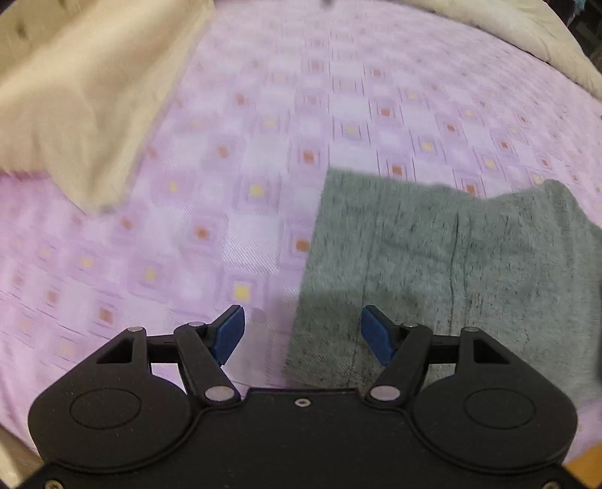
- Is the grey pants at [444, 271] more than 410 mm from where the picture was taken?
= no
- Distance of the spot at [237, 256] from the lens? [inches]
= 8.5
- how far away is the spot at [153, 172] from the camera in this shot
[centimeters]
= 24.3
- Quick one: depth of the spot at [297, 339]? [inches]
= 7.6
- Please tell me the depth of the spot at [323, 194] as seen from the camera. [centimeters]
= 23.6
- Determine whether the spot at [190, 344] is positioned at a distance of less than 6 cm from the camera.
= no
